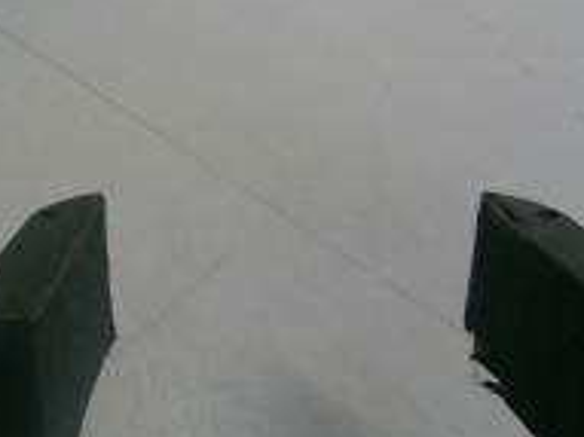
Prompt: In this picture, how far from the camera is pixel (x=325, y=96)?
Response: 21 cm

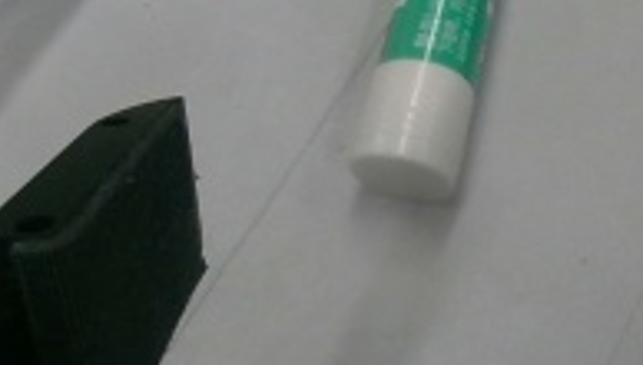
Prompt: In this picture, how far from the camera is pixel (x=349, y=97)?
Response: 19 cm

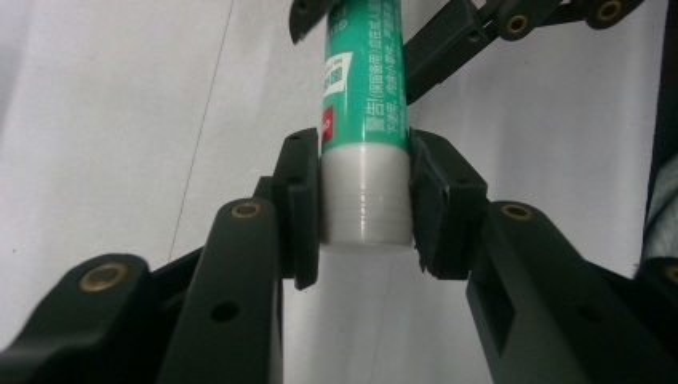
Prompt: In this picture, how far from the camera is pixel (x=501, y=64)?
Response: 16 cm

